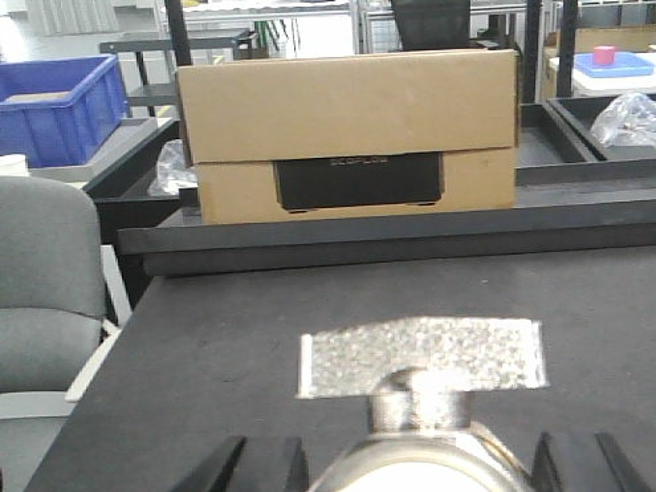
camera range to the cardboard box seen at [395, 133] - 94.9cm
physical length of the cardboard box seen at [395, 133] - 46.4cm
object width the cardboard box seen at [395, 133] - 22.5cm
